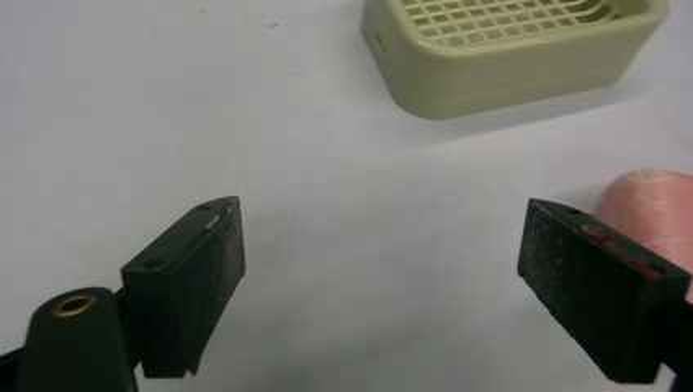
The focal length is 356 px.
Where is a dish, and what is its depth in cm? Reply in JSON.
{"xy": [507, 57], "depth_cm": 14.0}
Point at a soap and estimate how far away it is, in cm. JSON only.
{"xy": [650, 197], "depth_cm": 10.9}
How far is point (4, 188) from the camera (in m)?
0.14
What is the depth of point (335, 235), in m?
0.13
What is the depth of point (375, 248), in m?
0.13
